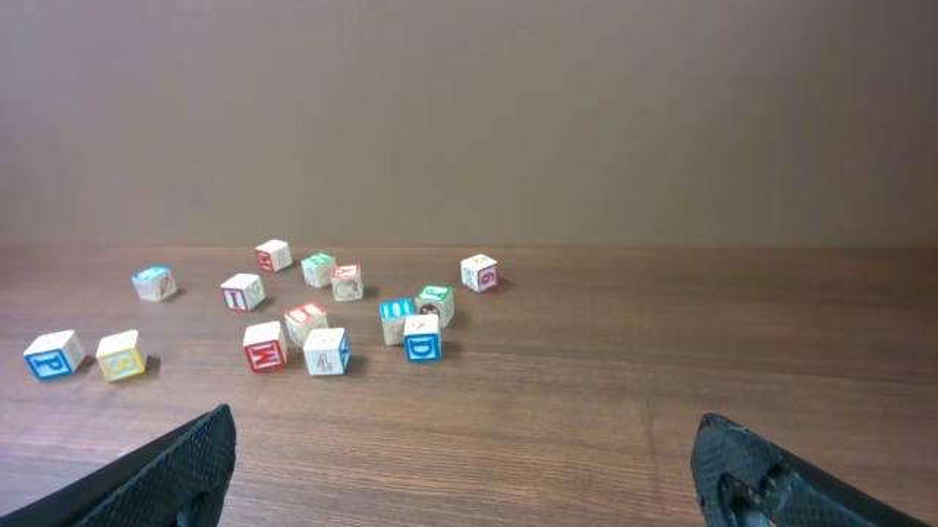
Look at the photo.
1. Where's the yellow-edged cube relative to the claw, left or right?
Left, no doubt.
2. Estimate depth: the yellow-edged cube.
Depth: 16.5 inches.
